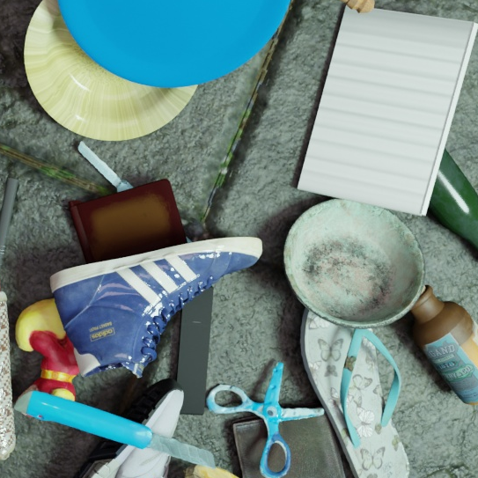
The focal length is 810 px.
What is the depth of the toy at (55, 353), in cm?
89.1
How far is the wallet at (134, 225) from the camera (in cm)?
89.0
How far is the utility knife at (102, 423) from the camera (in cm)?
83.9
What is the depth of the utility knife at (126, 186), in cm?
89.6
